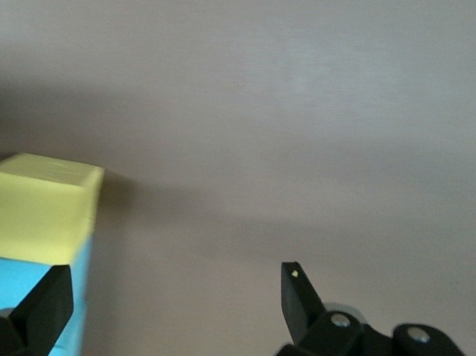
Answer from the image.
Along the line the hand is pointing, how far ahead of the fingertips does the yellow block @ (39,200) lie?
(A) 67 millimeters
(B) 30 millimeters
A
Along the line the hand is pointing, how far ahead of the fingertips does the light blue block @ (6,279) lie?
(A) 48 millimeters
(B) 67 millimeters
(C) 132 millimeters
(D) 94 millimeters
B
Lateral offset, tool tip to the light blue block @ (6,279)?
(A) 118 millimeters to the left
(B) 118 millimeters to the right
A
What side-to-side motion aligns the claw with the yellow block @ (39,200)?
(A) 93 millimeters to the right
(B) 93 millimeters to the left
B
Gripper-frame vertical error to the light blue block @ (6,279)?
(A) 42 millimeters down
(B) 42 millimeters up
A
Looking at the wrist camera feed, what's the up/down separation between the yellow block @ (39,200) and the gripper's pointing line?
12 millimeters up
